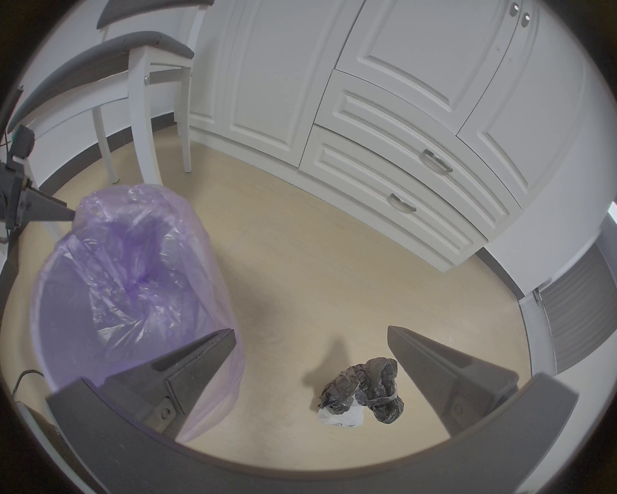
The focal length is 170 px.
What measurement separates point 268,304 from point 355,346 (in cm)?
23.1

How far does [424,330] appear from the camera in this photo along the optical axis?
44.0cm

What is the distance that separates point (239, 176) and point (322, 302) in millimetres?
566

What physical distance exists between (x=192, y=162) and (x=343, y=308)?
2.628 feet

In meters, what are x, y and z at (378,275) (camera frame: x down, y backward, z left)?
(0.093, -0.521, -0.230)

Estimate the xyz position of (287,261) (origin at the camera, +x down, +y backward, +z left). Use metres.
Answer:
(0.037, -0.449, 0.056)

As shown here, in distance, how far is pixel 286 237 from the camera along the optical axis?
49.9 centimetres

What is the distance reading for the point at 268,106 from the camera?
0.471 m

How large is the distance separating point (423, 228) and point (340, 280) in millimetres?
400

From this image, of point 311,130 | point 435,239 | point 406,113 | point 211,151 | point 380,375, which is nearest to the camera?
point 380,375

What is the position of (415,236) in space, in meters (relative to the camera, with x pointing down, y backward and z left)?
(-0.045, -0.603, -0.433)

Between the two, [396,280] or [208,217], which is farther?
[396,280]

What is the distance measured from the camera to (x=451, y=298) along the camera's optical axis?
0.580m

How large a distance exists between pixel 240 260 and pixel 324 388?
1.160ft

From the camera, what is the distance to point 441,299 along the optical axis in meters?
0.555

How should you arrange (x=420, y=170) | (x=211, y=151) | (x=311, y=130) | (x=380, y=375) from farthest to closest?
(x=211, y=151) → (x=311, y=130) → (x=420, y=170) → (x=380, y=375)

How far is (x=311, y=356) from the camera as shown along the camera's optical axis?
32.0 cm

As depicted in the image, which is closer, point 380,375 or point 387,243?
point 380,375

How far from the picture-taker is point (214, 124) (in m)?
0.581

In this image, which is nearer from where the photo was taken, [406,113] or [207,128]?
[406,113]

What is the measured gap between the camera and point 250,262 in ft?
1.350

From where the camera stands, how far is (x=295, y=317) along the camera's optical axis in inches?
14.29

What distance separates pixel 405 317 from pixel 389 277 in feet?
0.471
